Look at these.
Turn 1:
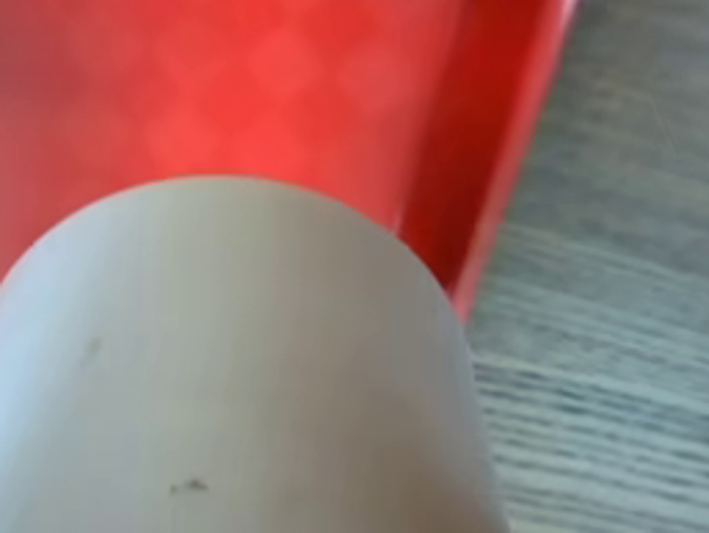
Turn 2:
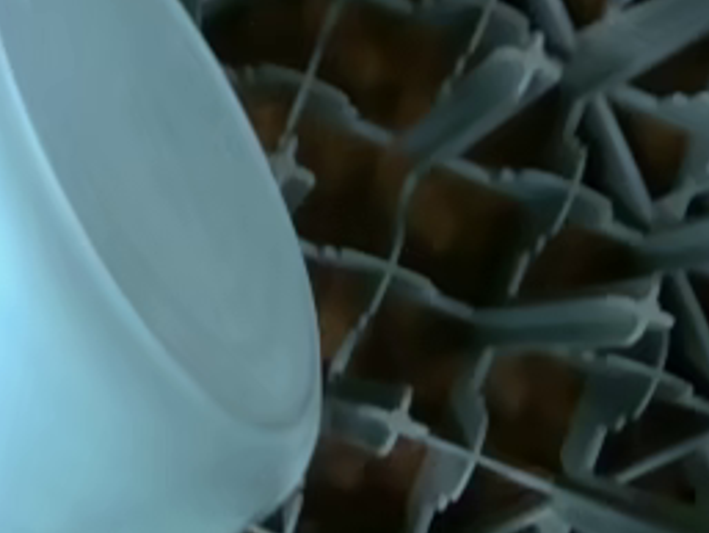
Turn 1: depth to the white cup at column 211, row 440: 73mm
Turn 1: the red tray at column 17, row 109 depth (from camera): 172mm
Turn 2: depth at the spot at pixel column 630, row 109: 266mm
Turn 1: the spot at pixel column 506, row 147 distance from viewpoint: 168mm
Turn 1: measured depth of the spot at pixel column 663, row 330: 214mm
